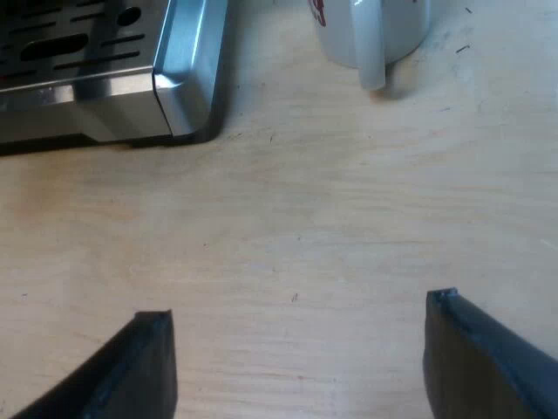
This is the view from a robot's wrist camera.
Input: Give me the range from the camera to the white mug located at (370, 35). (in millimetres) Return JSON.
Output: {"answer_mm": 301}
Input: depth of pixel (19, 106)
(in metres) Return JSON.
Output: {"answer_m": 0.360}
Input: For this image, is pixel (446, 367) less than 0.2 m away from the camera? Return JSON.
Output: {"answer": true}
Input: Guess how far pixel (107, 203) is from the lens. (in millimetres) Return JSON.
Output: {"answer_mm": 368}
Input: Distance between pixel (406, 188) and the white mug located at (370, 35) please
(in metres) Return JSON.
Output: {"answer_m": 0.089}
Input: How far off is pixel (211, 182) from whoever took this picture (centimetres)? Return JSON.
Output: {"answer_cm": 35.5}
